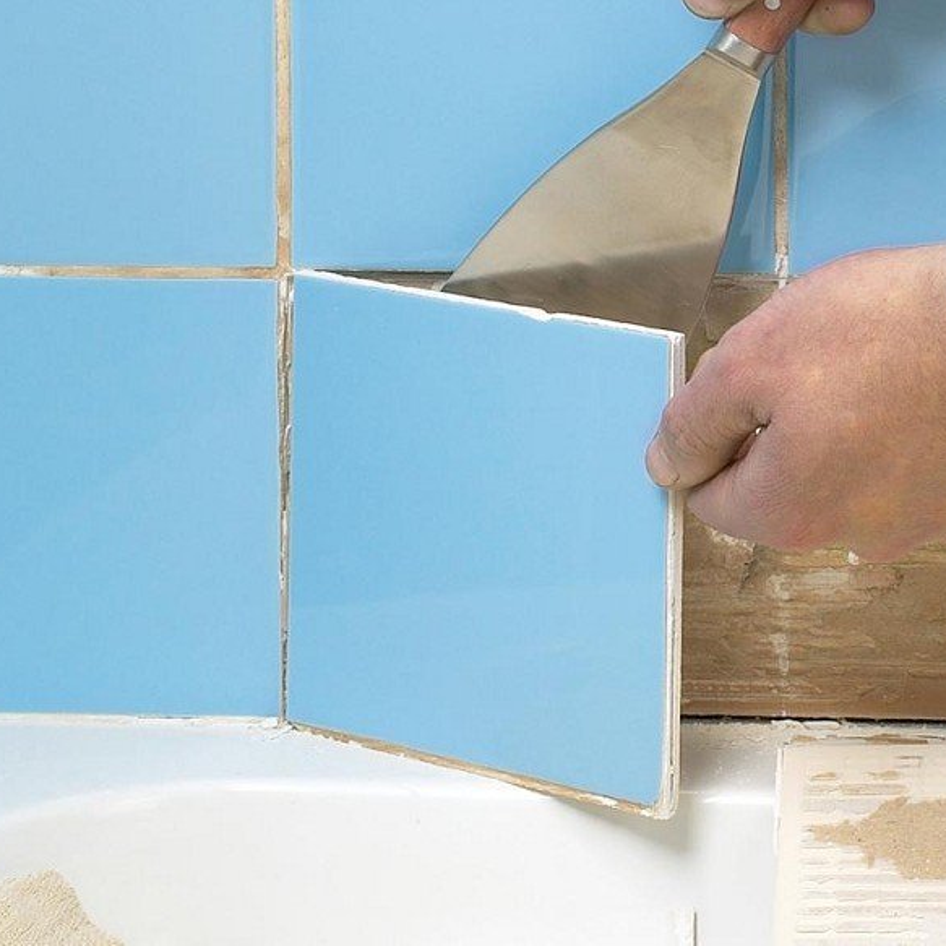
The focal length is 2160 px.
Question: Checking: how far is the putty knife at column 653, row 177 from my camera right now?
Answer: It's 0.786 meters away.

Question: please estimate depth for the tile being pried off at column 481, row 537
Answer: Depth: 0.800 meters.

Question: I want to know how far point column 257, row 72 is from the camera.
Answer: Approximately 0.818 meters.

